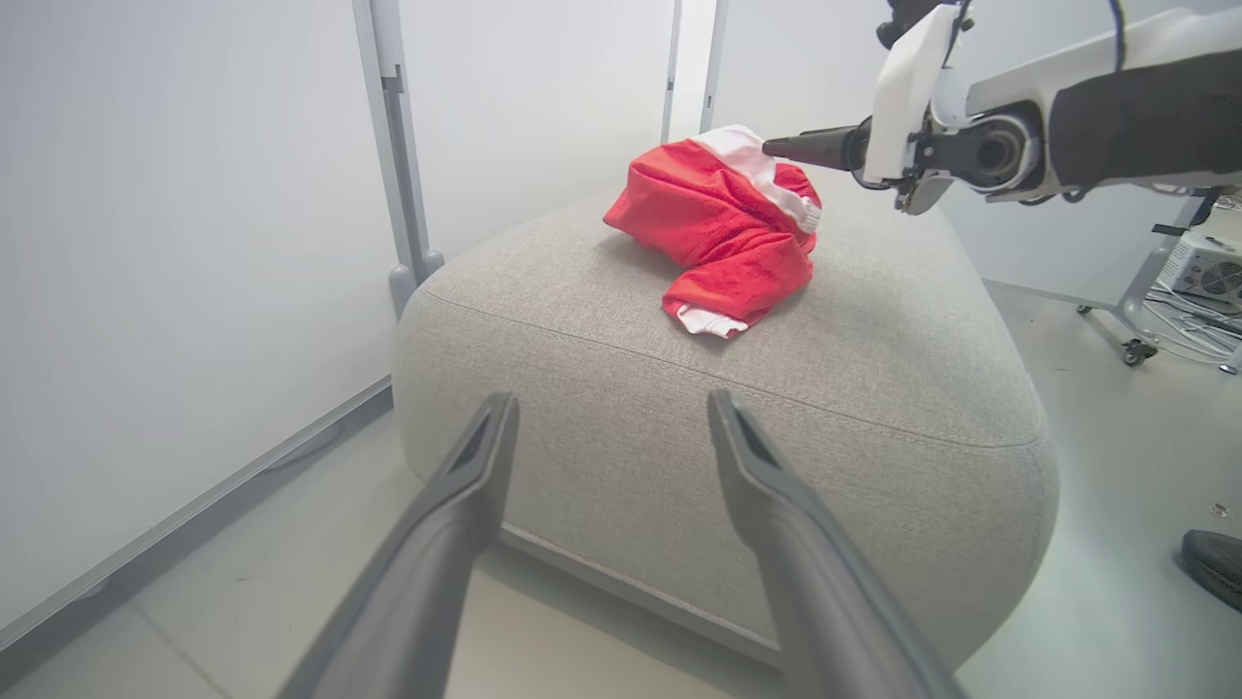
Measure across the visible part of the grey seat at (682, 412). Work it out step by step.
Physical span: about 52.9 cm
Opposite edges: (395, 401), (1047, 428)
Span in the image = sqrt((1047 - 395)^2 + (428 - 401)^2) = 653 px
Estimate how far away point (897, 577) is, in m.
0.309
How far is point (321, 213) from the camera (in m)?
0.581
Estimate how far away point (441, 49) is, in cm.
67.7
